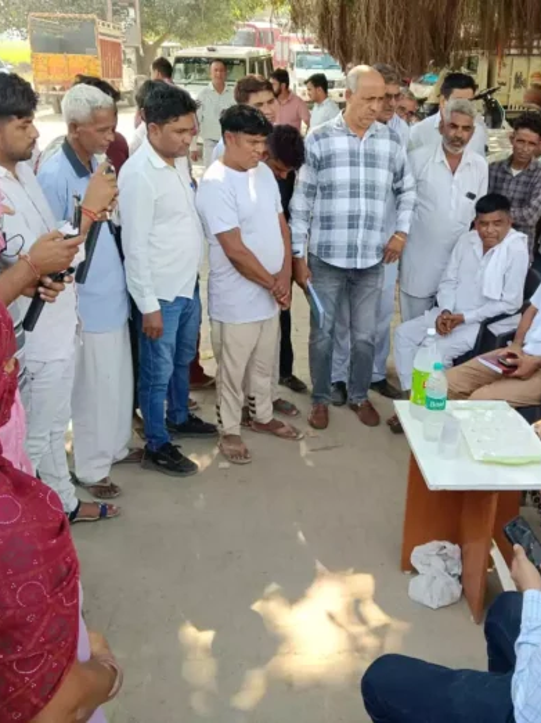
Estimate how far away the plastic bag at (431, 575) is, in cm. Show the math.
Opposite edges: (434, 540), (434, 609)
Physical span ≈ 28.2 cm
Apparent span = 609 - 540 = 69 px
Focal length ≈ 710 px
Distance from the camera = focal length · physical span / apparent span = 710 · 28.2 / 69 = 290.2 cm
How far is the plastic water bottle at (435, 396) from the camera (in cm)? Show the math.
Opposite edges: (437, 361), (434, 441)
Physical span ≈ 34.2 cm
Apparent span = √((437 - 434)² + (441 - 361)²) = 80 px
Distance from the camera = focal length · physical span / apparent span = 710 · 34.2 / 80 = 303.5 cm
